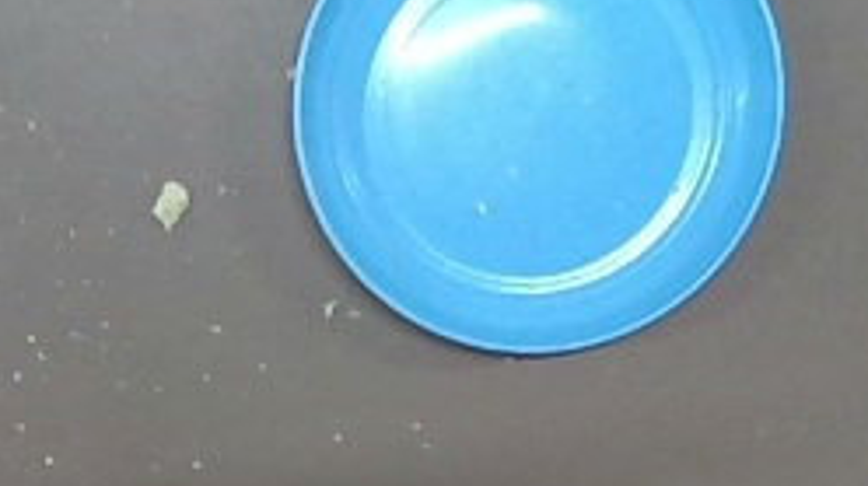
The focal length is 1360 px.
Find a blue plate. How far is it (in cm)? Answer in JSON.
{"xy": [540, 75], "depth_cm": 56.2}
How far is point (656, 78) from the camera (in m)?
0.560
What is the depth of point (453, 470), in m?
0.599
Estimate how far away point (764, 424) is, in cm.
59.3
